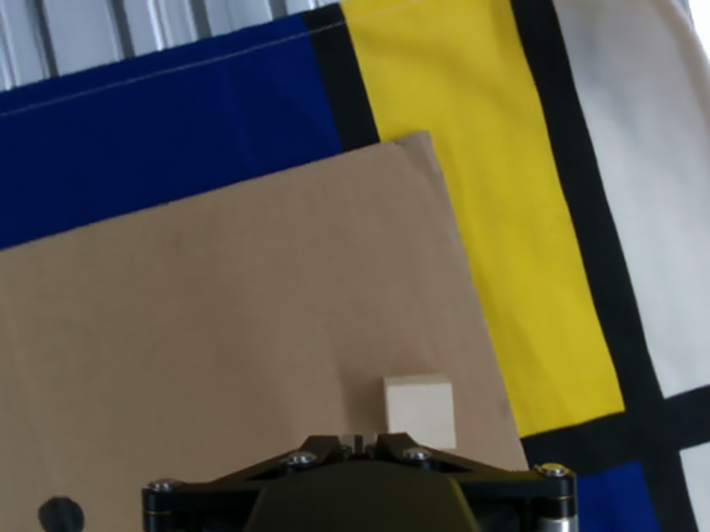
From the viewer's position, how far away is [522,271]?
34.0 cm

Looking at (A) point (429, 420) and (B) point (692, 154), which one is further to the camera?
(B) point (692, 154)

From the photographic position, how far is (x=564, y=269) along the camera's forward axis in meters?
0.340

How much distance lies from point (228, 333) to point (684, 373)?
9.14 inches

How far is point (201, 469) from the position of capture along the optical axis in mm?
336

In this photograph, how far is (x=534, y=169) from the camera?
0.341 m

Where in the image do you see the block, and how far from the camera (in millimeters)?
[419, 410], 309 millimeters

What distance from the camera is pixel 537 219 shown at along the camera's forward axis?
1.118 feet

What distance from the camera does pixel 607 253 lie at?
13.39 inches

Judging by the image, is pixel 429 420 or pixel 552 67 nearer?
pixel 429 420

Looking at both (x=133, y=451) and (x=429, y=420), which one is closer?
(x=429, y=420)

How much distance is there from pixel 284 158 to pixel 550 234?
0.141m

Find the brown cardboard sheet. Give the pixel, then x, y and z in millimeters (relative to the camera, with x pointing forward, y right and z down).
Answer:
[181,356], at (337, -87, 46)

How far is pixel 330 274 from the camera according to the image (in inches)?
13.28

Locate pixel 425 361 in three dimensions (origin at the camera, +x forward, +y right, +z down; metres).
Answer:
(0.336, 0.036, 0.048)

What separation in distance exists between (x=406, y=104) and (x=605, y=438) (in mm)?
198

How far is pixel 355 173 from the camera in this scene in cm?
33.9

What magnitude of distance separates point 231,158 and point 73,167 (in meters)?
0.080

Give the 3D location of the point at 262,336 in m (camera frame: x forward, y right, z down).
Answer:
(0.337, -0.047, 0.035)
